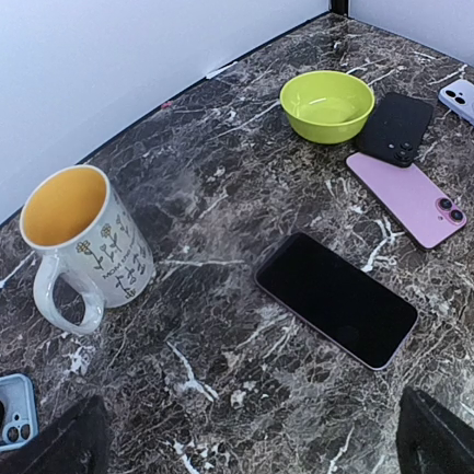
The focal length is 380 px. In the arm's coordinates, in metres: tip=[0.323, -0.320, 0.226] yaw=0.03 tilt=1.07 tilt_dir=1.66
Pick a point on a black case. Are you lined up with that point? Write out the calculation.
Black case: pixel (391, 136)
Spot straight below the gripper: (283, 449)
Gap right in the image ≈ 0.154 m
Gap up in the image ≈ 0.326 m
Image right, in the arm's axes = (cos(yaw), sin(yaw)) = (cos(0.03), sin(0.03)) = (1.000, 0.030)
Image up, in the arm's axes = (-sin(yaw), cos(yaw)) = (-0.030, 1.000)
Move = gap right × image right + gap up × image up = 0.154 × (1.000, 0.030) + 0.326 × (-0.030, 1.000) = (0.144, 0.331) m
Goal = tip + move = (0.323, -0.320) + (0.144, 0.331) = (0.467, 0.011) m
Distance to move = √(0.144² + 0.331²) = 0.361 m
Lined up (within 0.02 m)? 0.361 ≥ 0.02, so no
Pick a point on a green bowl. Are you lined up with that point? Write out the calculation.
Green bowl: pixel (327, 104)
Spot straight below the gripper: (283, 449)
Gap right in the image ≈ 0.085 m
Gap up in the image ≈ 0.390 m
Image right, in the arm's axes = (cos(yaw), sin(yaw)) = (cos(0.03), sin(0.03)) = (1.000, 0.030)
Image up, in the arm's axes = (-sin(yaw), cos(yaw)) = (-0.030, 1.000)
Move = gap right × image right + gap up × image up = 0.085 × (1.000, 0.030) + 0.390 × (-0.030, 1.000) = (0.073, 0.393) m
Goal = tip + move = (0.323, -0.320) + (0.073, 0.393) = (0.396, 0.073) m
Distance to move = √(0.073² + 0.393²) = 0.400 m
Lined up (within 0.02 m)? 0.400 ≥ 0.02, so no
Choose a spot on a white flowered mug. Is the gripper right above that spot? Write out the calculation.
White flowered mug: pixel (90, 243)
Spot straight below the gripper: (283, 449)
Gap right in the image ≈ -0.134 m
Gap up in the image ≈ 0.138 m
Image right, in the arm's axes = (cos(yaw), sin(yaw)) = (cos(0.03), sin(0.03)) = (1.000, 0.030)
Image up, in the arm's axes = (-sin(yaw), cos(yaw)) = (-0.030, 1.000)
Move = gap right × image right + gap up × image up = -0.134 × (1.000, 0.030) + 0.138 × (-0.030, 1.000) = (-0.138, 0.134) m
Goal = tip + move = (0.323, -0.320) + (-0.138, 0.134) = (0.185, -0.186) m
Distance to move = √((-0.138)² + 0.134²) = 0.192 m
Lined up (within 0.02 m)? 0.192 ≥ 0.02, so no
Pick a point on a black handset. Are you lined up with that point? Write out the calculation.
Black handset: pixel (345, 303)
Spot straight below the gripper: (283, 449)
Gap right in the image ≈ 0.062 m
Gap up in the image ≈ 0.121 m
Image right, in the arm's axes = (cos(yaw), sin(yaw)) = (cos(0.03), sin(0.03)) = (1.000, 0.030)
Image up, in the arm's axes = (-sin(yaw), cos(yaw)) = (-0.030, 1.000)
Move = gap right × image right + gap up × image up = 0.062 × (1.000, 0.030) + 0.121 × (-0.030, 1.000) = (0.058, 0.123) m
Goal = tip + move = (0.323, -0.320) + (0.058, 0.123) = (0.381, -0.197) m
Distance to move = √(0.058² + 0.123²) = 0.136 m
Lined up (within 0.02 m)? 0.136 ≥ 0.02, so no
